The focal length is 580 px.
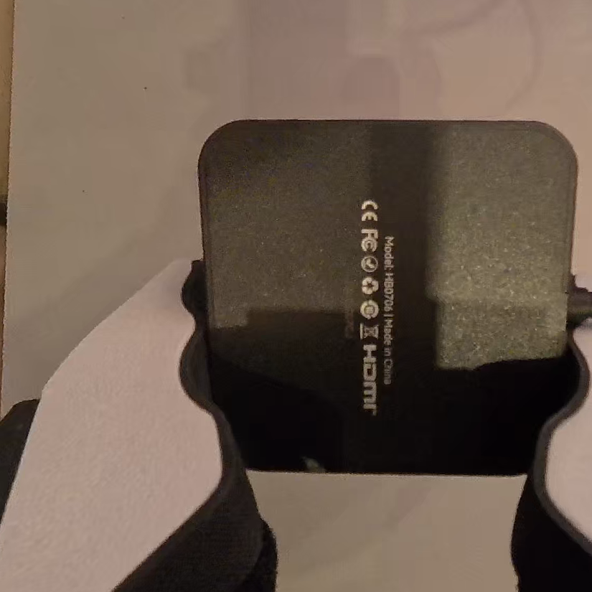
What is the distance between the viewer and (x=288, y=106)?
283 mm

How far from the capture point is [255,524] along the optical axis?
80 mm

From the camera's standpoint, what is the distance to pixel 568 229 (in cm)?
9.1

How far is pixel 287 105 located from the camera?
0.928 ft

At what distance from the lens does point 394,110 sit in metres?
0.282

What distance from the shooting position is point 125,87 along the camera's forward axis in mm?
286

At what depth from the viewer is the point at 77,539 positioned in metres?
0.071

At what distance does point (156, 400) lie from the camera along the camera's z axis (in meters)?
0.090
